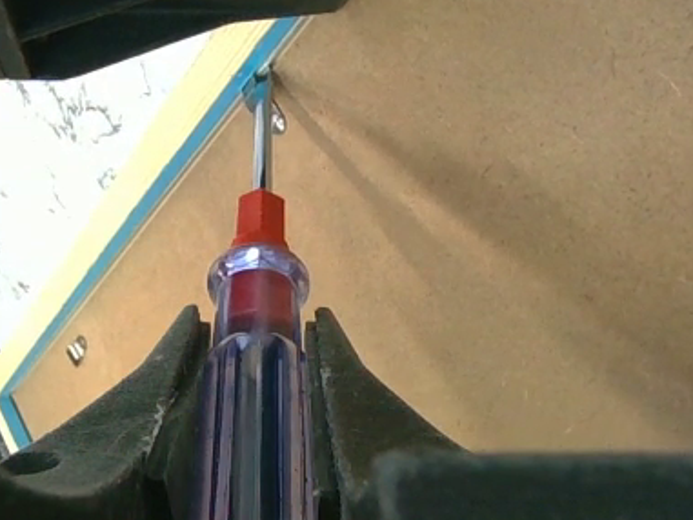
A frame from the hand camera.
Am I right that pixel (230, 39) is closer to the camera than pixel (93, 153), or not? yes
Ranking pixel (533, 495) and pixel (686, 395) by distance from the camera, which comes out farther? That would be pixel (686, 395).
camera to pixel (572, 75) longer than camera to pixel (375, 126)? no
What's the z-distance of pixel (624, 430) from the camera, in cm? Somewhere near 16.6 cm.
